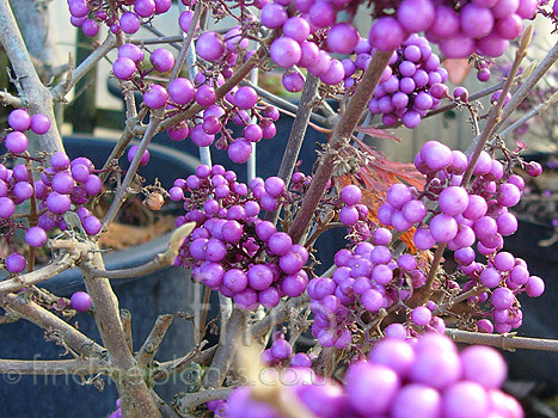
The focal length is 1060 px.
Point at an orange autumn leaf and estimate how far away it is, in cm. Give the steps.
Pixel: (380, 185)
Opposite edges: (356, 141), (427, 263)
Span in pixels = sqrt((427 - 356)^2 + (263 - 141)^2) = 141 px
Physical span ≈ 2.5 cm
Depth = focal length * physical span / span in pixels = 1060 * 2.5 / 141 = 18.8 cm
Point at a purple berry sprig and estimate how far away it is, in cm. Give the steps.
Pixel: (239, 238)
Opposite edges: (194, 173), (281, 297)
Span in pixels = sqrt((281 - 194)^2 + (297 - 173)^2) = 151 px
Physical span ≈ 2.5 cm
Depth = focal length * physical span / span in pixels = 1060 * 2.5 / 151 = 17.5 cm
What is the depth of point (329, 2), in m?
0.13
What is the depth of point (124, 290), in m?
0.27
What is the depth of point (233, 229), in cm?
16.8
